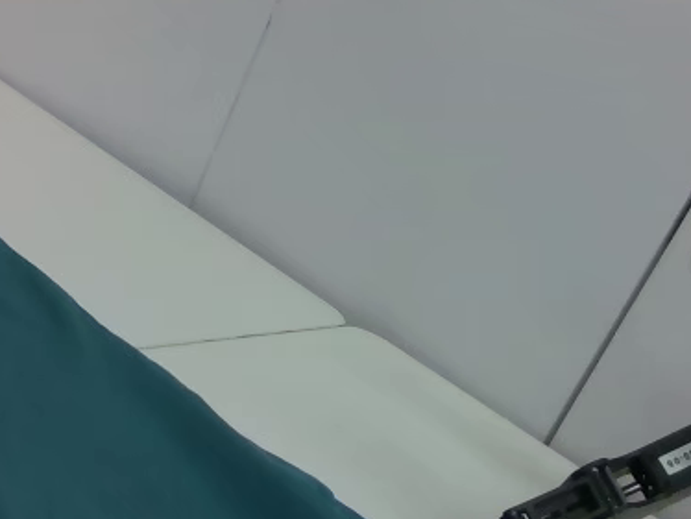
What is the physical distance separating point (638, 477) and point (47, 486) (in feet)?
0.905

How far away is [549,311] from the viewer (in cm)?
87.1

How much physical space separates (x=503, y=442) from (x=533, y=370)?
0.077 metres

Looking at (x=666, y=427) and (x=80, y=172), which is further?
(x=80, y=172)

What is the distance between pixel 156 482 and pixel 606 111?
1.564 feet

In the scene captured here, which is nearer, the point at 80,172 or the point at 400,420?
the point at 400,420

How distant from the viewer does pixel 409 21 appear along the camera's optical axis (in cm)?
92.0

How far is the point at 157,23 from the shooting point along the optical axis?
3.394ft

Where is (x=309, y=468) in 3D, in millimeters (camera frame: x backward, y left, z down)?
(-626, 20, 117)

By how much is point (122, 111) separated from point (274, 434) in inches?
19.99

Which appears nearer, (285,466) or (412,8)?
(285,466)

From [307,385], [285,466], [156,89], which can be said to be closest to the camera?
[285,466]

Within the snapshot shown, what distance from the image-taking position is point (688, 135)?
0.823 meters

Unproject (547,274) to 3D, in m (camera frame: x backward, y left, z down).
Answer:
(-0.871, -0.153, 0.012)

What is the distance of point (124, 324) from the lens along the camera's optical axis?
692mm

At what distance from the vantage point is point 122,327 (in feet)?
2.245

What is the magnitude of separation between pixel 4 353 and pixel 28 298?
8.3 centimetres

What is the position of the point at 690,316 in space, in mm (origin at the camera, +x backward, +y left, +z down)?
(-825, -243, 42)

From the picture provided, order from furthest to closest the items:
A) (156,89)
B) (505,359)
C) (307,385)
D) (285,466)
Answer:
(156,89) > (505,359) > (307,385) > (285,466)

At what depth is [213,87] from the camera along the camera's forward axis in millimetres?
1009

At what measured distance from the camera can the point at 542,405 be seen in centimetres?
87.4

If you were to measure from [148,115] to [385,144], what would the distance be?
0.804 ft

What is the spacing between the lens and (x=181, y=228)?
94.5 centimetres
